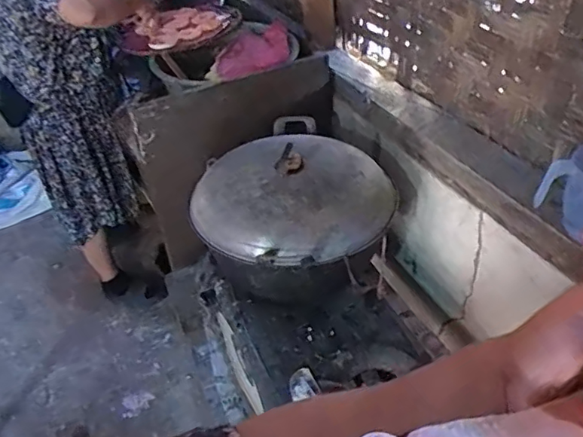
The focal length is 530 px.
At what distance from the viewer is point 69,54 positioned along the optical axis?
1430 mm

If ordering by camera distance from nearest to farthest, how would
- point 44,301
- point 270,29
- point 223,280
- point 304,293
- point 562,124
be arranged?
1. point 562,124
2. point 304,293
3. point 223,280
4. point 270,29
5. point 44,301

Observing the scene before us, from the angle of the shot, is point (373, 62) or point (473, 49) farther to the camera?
point (373, 62)

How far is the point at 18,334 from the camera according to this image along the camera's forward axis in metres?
1.96

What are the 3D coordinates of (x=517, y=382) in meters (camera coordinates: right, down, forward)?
(0.126, 0.092, 0.301)

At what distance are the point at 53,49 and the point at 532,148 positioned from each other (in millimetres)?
1202

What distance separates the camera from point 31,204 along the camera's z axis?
252.4cm

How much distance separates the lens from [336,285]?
1.20 metres

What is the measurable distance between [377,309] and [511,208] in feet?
1.19

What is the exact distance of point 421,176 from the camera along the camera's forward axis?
1.30 meters

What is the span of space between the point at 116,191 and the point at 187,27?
1.904ft

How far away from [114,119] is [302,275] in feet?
2.81

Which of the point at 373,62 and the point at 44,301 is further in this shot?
the point at 44,301

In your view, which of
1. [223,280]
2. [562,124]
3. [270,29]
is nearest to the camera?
[562,124]

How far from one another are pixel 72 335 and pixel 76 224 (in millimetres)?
460

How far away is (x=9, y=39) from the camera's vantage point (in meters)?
1.37

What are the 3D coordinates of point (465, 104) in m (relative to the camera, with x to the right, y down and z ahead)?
(0.413, -0.270, 1.256)

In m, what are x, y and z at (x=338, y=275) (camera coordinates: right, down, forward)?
(0.105, 0.127, 1.193)

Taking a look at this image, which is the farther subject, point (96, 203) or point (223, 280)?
point (96, 203)

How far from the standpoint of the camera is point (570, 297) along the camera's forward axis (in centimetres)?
28.6

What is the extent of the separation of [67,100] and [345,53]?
827 mm

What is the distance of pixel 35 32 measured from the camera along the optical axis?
134.6cm

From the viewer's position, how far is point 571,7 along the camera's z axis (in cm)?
91.1
